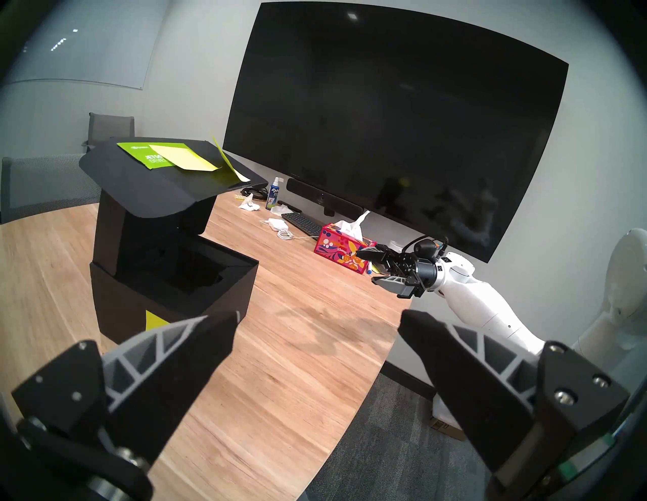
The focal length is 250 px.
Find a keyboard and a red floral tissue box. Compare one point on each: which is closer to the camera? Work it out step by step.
Keyboard: at (304, 223), depth ≈ 132.5 cm
Red floral tissue box: at (335, 246), depth ≈ 101.1 cm
Depths: 101.1 < 132.5
Answer: red floral tissue box
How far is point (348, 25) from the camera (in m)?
1.052
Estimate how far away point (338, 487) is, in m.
0.863
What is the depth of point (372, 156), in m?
1.160
